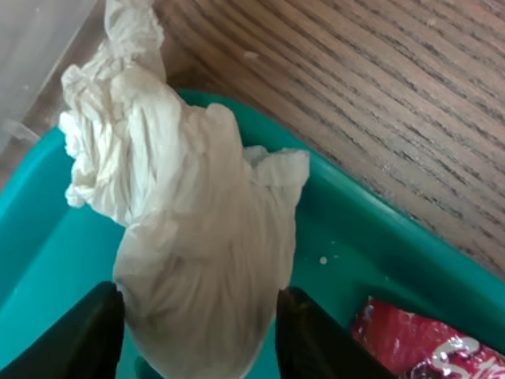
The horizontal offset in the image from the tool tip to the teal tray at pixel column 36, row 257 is 5.0 centimetres to the left.
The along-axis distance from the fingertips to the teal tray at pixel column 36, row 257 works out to 3.5 centimetres.
